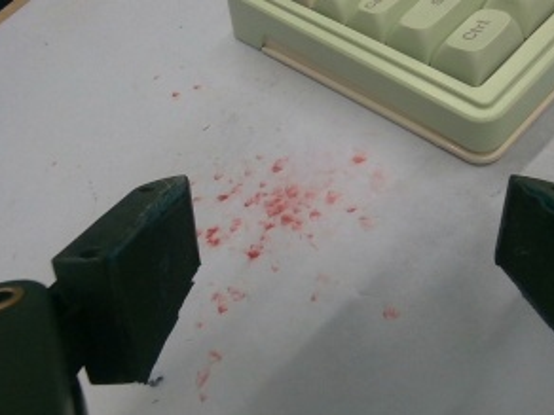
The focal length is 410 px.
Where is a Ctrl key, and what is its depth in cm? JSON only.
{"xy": [484, 42], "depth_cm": 11.8}
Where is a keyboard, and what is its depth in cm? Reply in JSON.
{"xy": [458, 65], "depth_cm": 12.2}
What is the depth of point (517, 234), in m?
0.09
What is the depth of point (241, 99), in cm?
18.6
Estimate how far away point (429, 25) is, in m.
0.13
